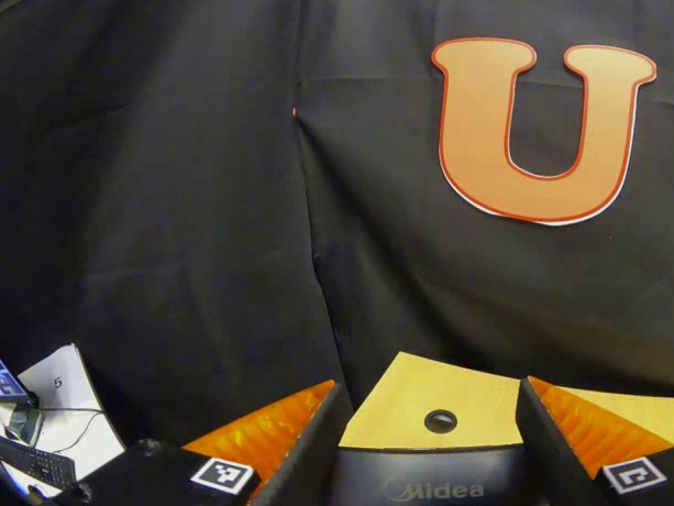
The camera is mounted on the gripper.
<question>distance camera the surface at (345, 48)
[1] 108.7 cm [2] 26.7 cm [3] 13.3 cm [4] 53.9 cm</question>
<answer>4</answer>
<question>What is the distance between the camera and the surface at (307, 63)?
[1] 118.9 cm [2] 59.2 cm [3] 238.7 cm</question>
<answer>2</answer>
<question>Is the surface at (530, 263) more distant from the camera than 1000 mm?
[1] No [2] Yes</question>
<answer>1</answer>
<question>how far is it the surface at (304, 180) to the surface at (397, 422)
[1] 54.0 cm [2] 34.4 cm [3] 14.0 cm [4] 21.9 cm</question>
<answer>1</answer>
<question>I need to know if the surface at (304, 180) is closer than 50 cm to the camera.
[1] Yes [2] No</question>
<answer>2</answer>
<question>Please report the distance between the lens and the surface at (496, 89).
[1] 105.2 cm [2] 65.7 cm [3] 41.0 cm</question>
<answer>3</answer>
